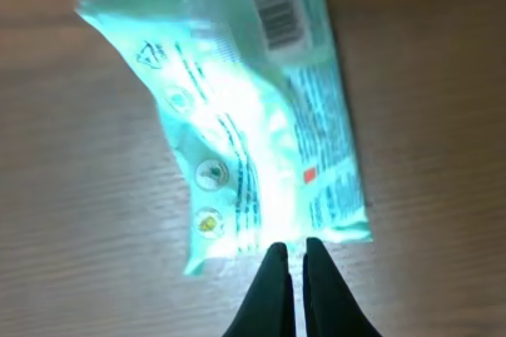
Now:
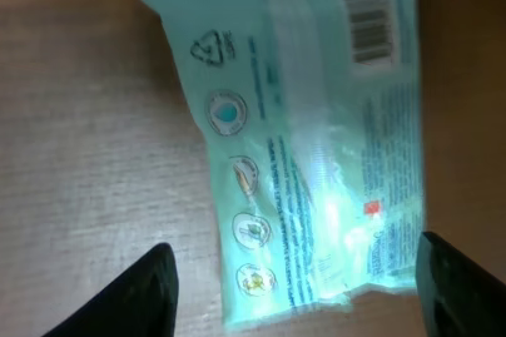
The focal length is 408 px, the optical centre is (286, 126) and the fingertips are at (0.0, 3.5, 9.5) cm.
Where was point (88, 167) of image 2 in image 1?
[123, 175]
